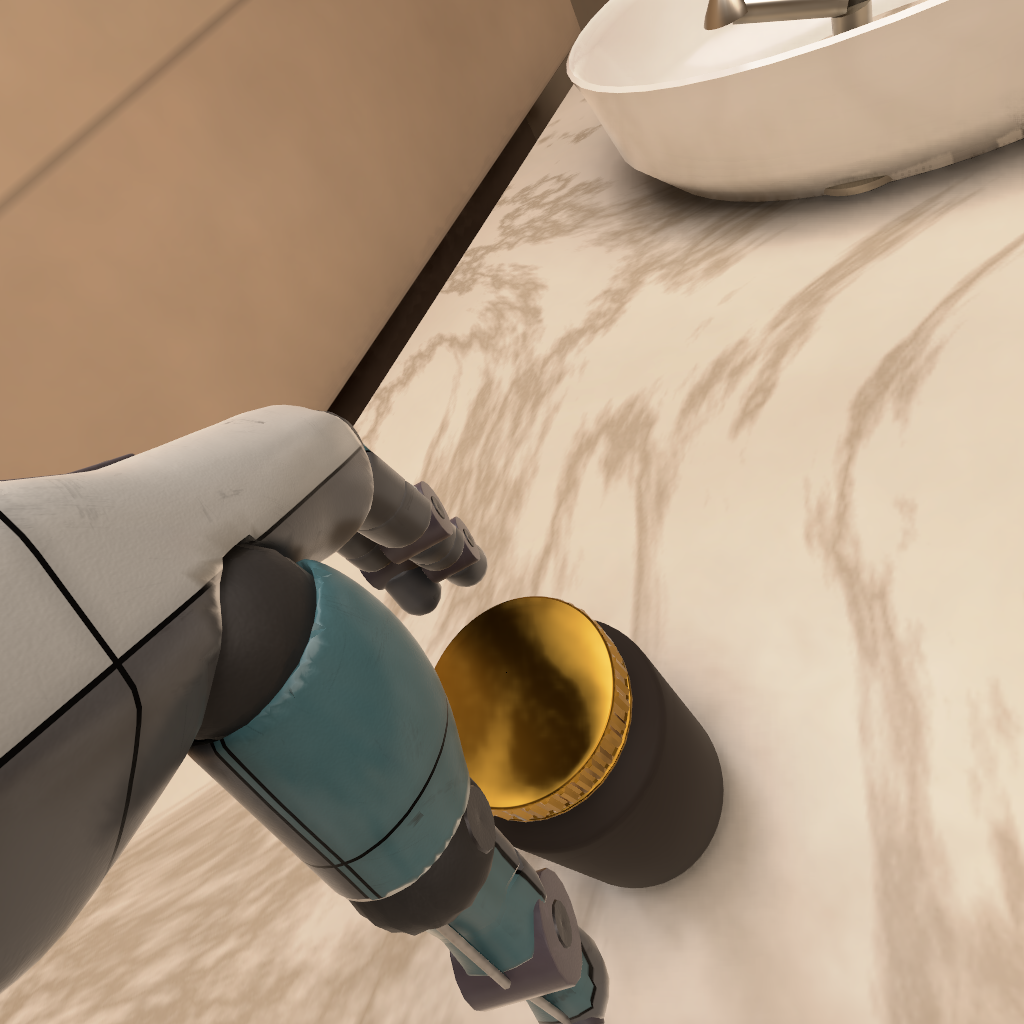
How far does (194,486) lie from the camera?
9.3 centimetres

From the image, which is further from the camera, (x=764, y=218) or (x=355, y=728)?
(x=764, y=218)

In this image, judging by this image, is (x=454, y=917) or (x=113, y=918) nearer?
(x=454, y=917)

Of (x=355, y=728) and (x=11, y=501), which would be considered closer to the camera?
(x=11, y=501)

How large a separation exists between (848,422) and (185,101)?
23.77 inches

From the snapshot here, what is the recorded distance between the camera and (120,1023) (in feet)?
1.20

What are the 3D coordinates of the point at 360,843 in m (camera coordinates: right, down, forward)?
(-0.025, 0.054, 0.099)

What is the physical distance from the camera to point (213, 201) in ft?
1.86

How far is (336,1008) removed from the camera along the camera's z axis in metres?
0.31

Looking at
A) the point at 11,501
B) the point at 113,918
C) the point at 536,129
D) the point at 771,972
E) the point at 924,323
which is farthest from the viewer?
the point at 536,129

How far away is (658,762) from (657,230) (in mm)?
514

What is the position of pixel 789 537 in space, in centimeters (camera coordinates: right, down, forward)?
(15.4, 1.4, 34.1)

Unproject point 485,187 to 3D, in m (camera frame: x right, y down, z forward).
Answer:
(-0.045, -0.555, 1.051)

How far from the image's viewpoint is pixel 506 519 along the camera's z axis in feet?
1.49

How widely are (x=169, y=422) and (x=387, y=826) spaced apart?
1.813ft

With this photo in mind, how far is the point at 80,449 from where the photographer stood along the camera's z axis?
0.50 m

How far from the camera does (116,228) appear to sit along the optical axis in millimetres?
508

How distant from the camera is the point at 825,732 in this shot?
0.915ft

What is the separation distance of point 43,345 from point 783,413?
0.55 metres

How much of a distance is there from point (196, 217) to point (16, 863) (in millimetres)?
629

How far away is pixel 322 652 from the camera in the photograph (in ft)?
0.30

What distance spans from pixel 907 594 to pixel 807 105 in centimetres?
33.3

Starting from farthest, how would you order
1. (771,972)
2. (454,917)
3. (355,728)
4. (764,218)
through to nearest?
(764,218)
(771,972)
(454,917)
(355,728)
